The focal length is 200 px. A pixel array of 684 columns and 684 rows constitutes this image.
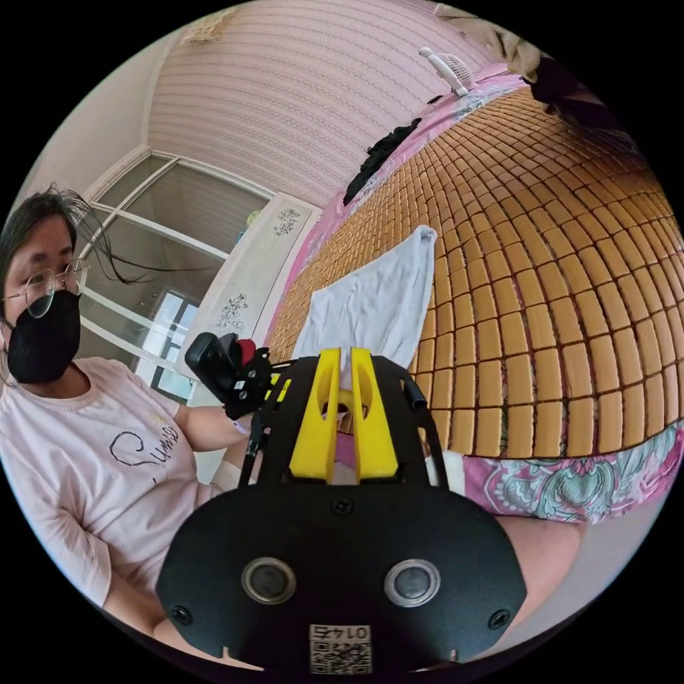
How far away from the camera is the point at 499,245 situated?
17.2 cm

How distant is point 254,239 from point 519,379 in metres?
1.92

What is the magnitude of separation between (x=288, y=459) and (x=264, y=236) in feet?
6.37

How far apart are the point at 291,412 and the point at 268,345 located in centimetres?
128.4

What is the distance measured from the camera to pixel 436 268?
10.09 inches

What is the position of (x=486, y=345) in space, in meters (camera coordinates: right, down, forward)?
(0.137, -0.002, 0.161)

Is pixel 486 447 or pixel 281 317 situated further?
pixel 281 317

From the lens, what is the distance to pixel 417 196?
0.38 m

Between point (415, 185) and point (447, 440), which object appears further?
point (415, 185)

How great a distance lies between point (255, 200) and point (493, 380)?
8.499ft

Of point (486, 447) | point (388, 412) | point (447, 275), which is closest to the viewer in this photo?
point (388, 412)

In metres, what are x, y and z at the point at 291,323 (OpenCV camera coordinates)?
(-0.247, -0.117, 0.922)

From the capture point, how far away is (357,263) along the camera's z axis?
52.2cm

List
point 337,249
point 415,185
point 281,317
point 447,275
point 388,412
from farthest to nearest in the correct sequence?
point 281,317 > point 337,249 > point 415,185 > point 447,275 > point 388,412

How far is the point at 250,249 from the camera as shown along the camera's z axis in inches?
57.80

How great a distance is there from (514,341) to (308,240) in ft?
6.11

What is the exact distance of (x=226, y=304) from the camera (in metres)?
1.31

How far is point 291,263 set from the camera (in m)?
1.61

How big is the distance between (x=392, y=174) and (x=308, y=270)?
694 mm

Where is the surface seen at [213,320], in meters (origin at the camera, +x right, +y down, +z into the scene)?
(-0.931, -0.196, 1.247)

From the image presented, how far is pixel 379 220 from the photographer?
50.9cm

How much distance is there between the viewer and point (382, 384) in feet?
0.29

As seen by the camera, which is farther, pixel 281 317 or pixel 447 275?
pixel 281 317
